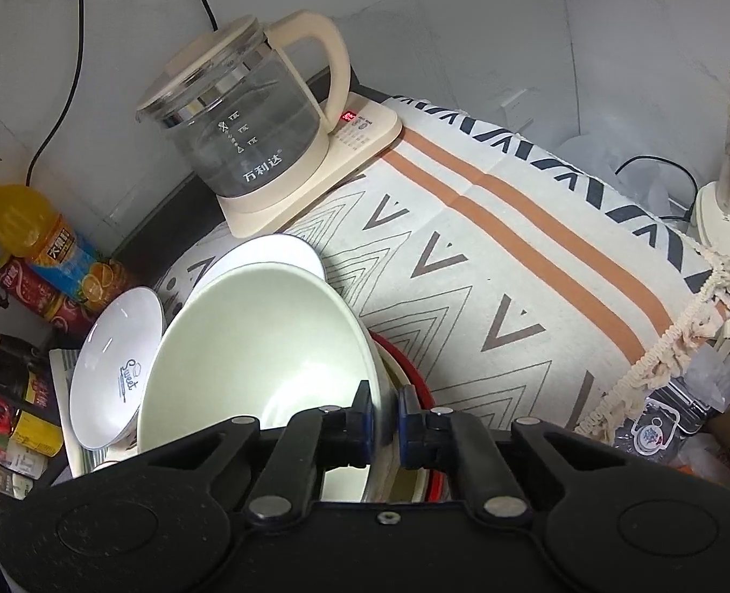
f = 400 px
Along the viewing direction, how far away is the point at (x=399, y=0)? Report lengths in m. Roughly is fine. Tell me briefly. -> 0.49 m or so.
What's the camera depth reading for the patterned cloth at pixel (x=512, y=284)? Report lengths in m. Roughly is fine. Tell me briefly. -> Around 0.28 m.
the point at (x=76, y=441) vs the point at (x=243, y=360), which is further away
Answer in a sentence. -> The point at (x=76, y=441) lies farther out.
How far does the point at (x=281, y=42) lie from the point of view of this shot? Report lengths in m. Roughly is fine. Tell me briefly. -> Roughly 0.33 m from the viewpoint.
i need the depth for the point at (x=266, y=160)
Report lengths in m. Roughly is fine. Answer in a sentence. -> The point at (x=266, y=160) sits about 0.36 m away.
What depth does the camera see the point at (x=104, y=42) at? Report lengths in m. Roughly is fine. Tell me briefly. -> Somewhere near 0.33 m.
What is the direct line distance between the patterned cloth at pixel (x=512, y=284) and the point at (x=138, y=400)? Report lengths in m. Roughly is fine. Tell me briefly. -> Estimated: 0.39 m.
